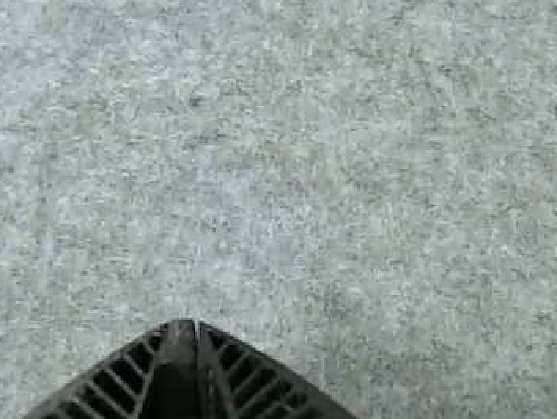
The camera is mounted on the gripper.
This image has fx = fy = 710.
Prompt: Which object lies further away from the lens, the spot at (546,211) or the spot at (150,22)?
Response: spot at (150,22)

Prompt: depth from camera for the spot at (238,134)
Answer in cm. Number only.
Response: 20.1

Prompt: Guess how far the spot at (348,8) is from the lens. Answer in cm. Number only.
Response: 22.2

Prompt: Estimate depth: the spot at (107,410). Answer in cm. Number only.
Response: 10.4

